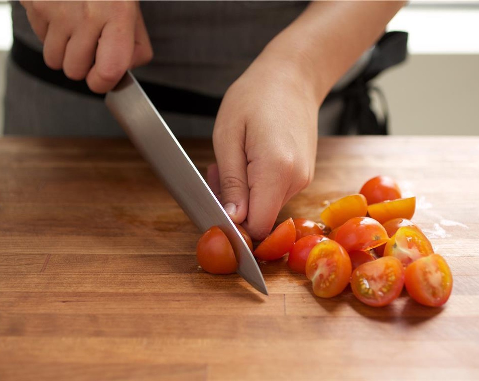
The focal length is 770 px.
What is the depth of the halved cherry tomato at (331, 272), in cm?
39.8
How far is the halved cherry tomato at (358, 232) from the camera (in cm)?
41.7
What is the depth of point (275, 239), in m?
0.425
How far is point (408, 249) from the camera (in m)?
0.413
